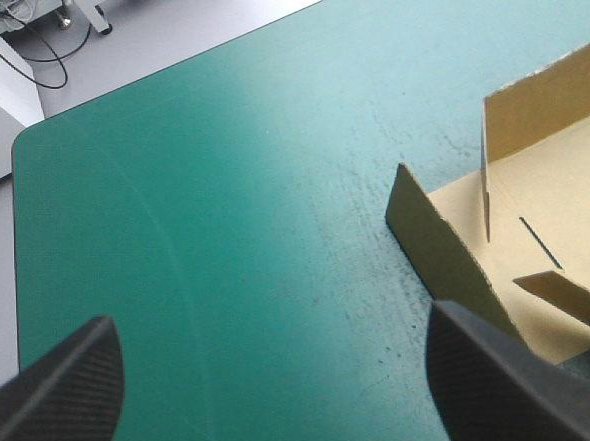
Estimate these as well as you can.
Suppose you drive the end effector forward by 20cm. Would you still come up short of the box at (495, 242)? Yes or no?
Yes.
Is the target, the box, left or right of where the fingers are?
Right for the box.
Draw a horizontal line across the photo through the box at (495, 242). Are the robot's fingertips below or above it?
The robot's fingertips appear below the box at (495, 242) in the photo.
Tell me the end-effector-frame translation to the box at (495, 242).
It's 21.0cm to the right, 11.2cm down and 31.2cm forward.
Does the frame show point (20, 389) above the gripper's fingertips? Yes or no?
No.
